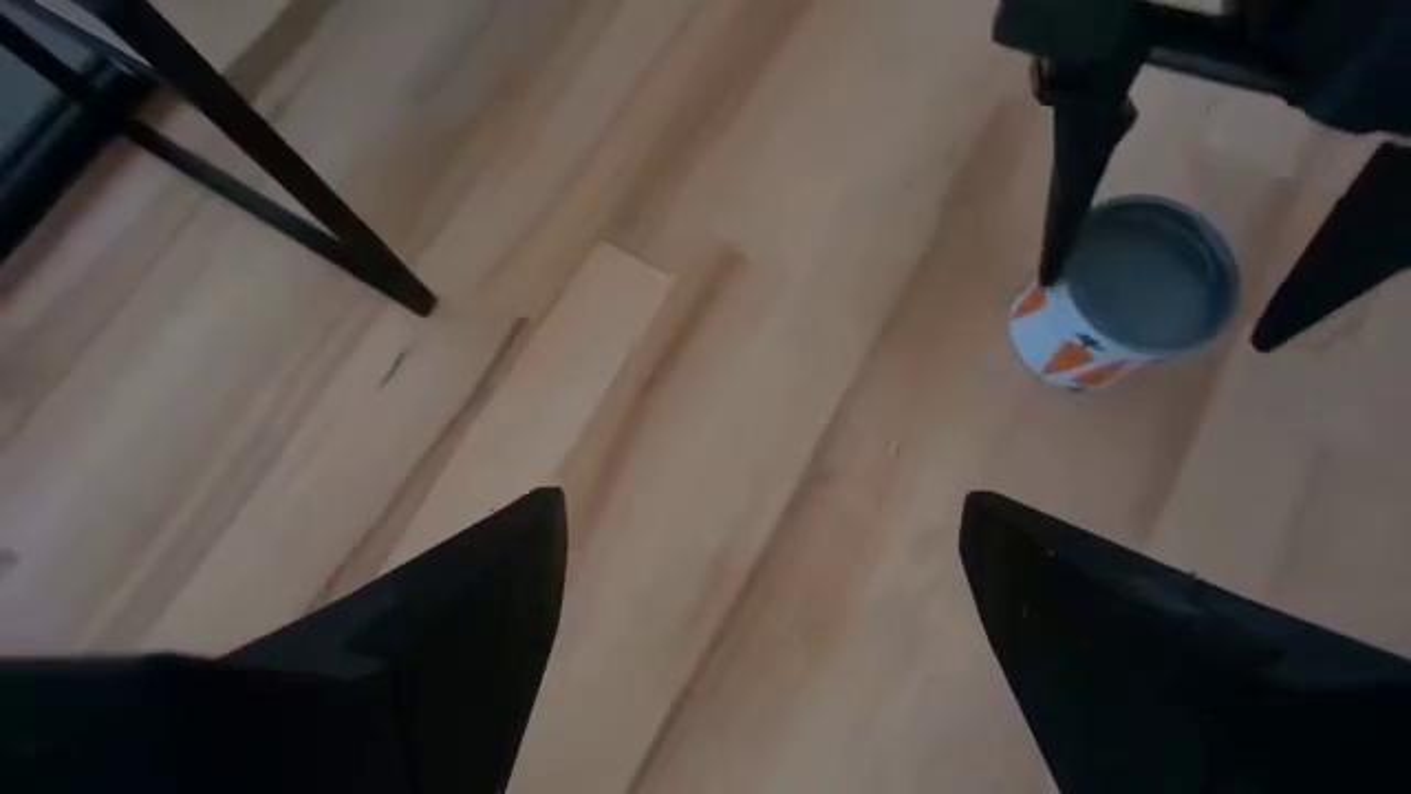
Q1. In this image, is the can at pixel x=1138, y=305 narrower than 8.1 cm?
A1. Yes.

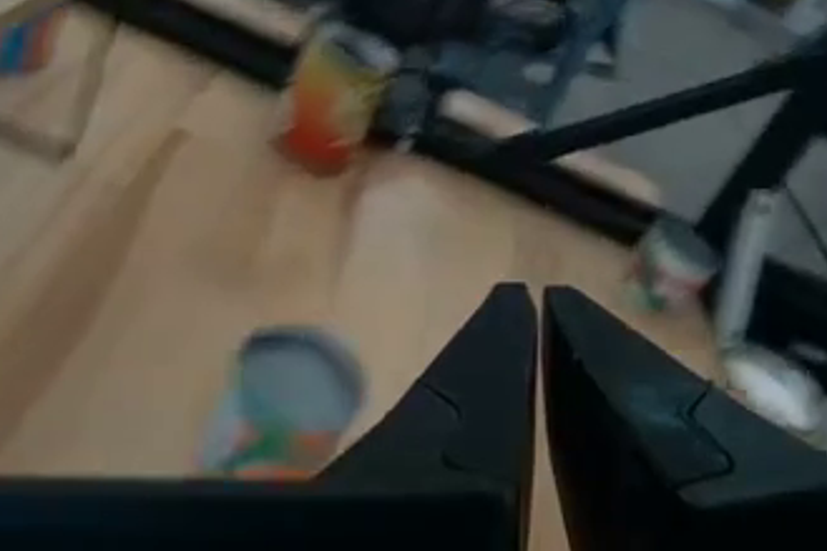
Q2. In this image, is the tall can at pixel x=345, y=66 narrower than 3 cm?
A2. No.

